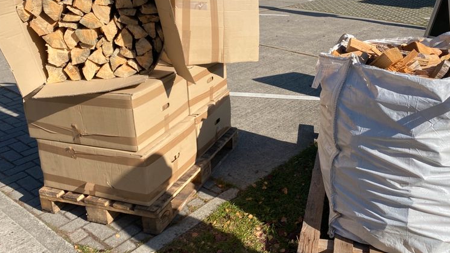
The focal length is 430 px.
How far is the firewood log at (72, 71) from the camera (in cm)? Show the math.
Opposite edges: (68, 63), (79, 80)
True size ≈ 14.0 cm
Size in the image = √((79 − 68)² + (80 − 63)²) = 20 px
Distance = focal length × true size / size in the image = 430 × 14.0 / 20 = 301.0 cm
